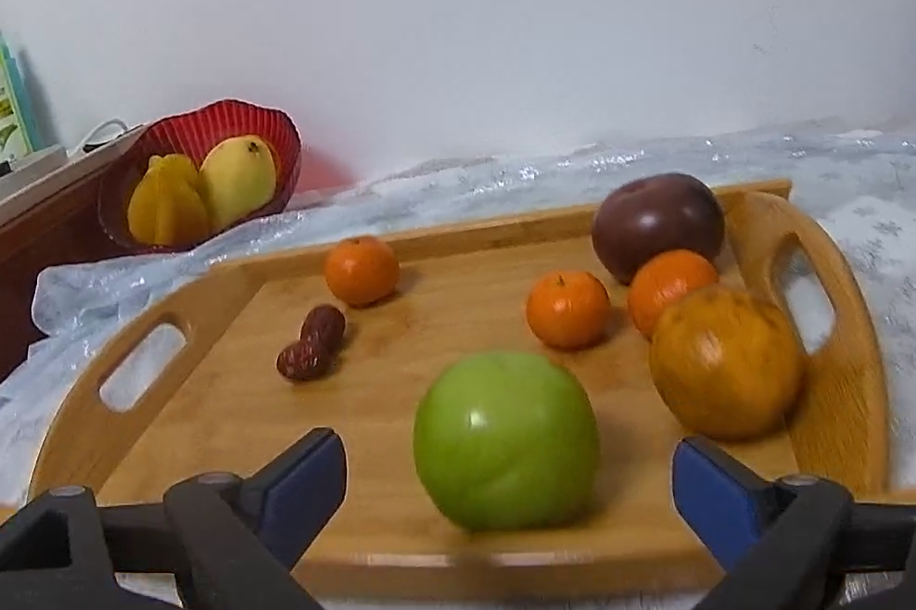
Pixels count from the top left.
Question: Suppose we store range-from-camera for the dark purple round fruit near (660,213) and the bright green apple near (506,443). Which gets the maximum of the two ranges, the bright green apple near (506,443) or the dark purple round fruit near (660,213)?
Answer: The dark purple round fruit

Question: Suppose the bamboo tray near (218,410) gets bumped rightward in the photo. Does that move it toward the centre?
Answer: Yes

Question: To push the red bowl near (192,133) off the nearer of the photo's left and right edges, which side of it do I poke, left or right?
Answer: Right

